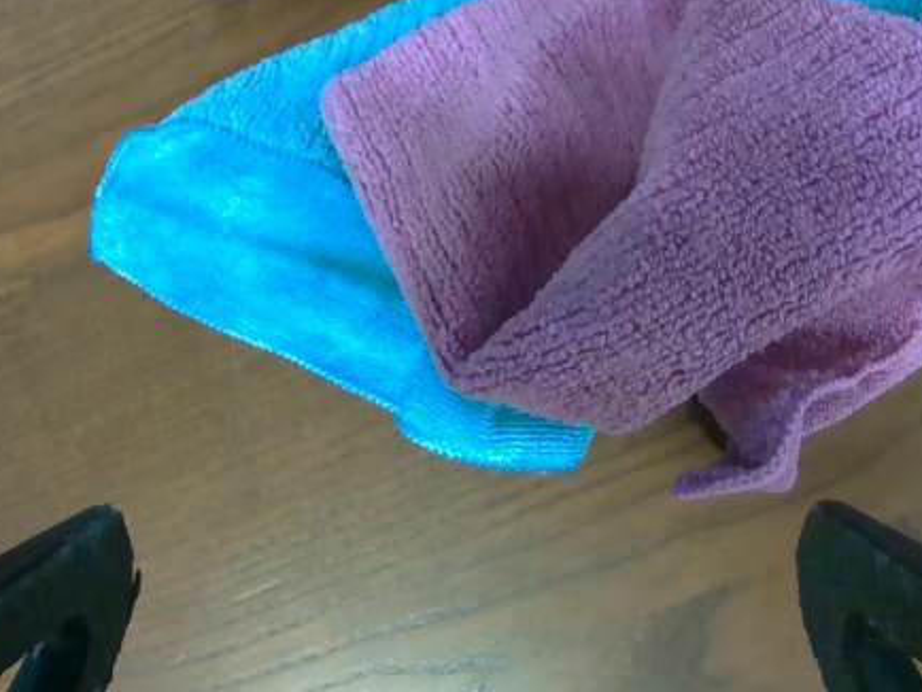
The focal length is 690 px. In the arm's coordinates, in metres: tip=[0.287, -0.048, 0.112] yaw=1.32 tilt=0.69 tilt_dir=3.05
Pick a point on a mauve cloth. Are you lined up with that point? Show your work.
Mauve cloth: pixel (723, 213)
Spot straight below the gripper: (509, 516)
Gap right in the picture ≈ 0.051 m
Gap up in the picture ≈ 0.065 m
Picture right, in the arm's axes = (cos(yaw), sin(yaw)) = (cos(1.32), sin(1.32)) = (0.248, 0.969)
Picture up, in the arm's axes = (-sin(yaw), cos(yaw)) = (-0.969, 0.248)
Move = gap right × picture right + gap up × picture up = 0.051 × (0.248, 0.969) + 0.065 × (-0.969, 0.248) = (-0.050, 0.066) m
Target = tip + move = (0.287, -0.048) + (-0.050, 0.066) = (0.237, 0.018) m
Distance to move = √((-0.050)² + 0.066²) = 0.083 m
Lined up (within 0.02 m)? 0.083 ≥ 0.02, so no
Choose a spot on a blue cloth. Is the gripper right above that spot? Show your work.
Blue cloth: pixel (232, 228)
Spot straight below the gripper: (509, 516)
Gap right in the picture ≈ -0.095 m
Gap up in the picture ≈ 0.096 m
Picture right, in the arm's axes = (cos(yaw), sin(yaw)) = (cos(1.32), sin(1.32)) = (0.248, 0.969)
Picture up, in the arm's axes = (-sin(yaw), cos(yaw)) = (-0.969, 0.248)
Move = gap right × picture right + gap up × picture up = -0.095 × (0.248, 0.969) + 0.096 × (-0.969, 0.248) = (-0.117, -0.068) m
Target = tip + move = (0.287, -0.048) + (-0.117, -0.068) = (0.170, -0.116) m
Distance to move = √((-0.117)² + (-0.068)²) = 0.135 m
Lined up (within 0.02 m)? 0.135 ≥ 0.02, so no
